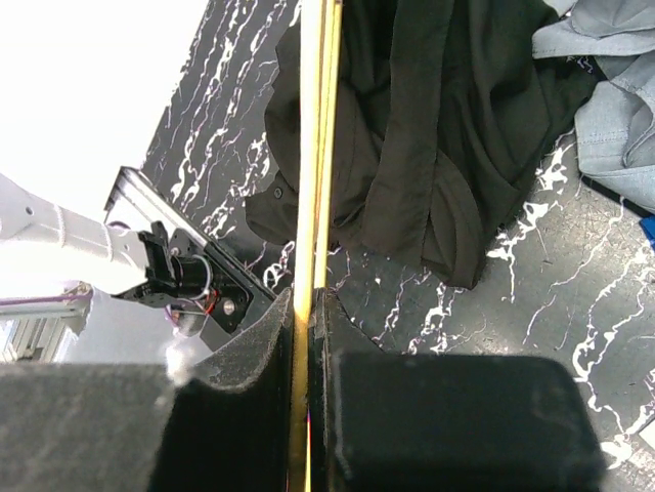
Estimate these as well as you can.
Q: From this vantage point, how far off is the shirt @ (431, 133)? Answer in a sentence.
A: That's 12.3 inches.
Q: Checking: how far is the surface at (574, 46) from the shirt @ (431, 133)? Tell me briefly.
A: Just about 5.4 inches.
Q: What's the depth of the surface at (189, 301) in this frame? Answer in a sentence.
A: That's 24.1 inches.
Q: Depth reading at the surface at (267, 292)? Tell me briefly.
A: 21.3 inches from the camera.
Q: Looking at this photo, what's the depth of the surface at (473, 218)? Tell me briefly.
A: Roughly 13.5 inches from the viewpoint.
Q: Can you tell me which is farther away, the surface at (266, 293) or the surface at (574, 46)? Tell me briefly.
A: The surface at (266, 293), by depth.
